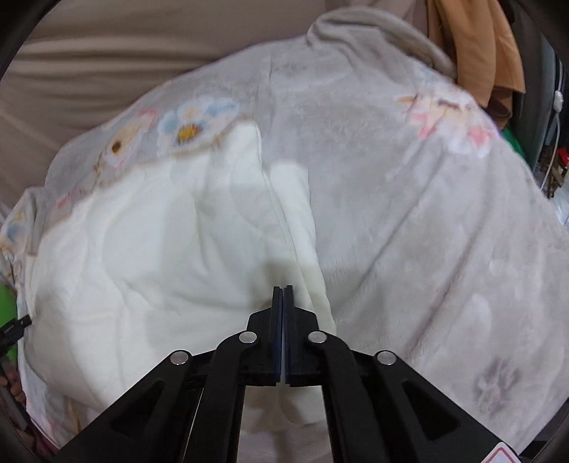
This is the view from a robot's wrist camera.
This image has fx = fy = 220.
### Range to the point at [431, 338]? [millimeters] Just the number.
131

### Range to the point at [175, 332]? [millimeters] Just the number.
163

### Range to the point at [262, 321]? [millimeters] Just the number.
90

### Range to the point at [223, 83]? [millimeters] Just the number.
363

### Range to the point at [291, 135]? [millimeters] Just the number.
268

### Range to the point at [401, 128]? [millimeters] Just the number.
245

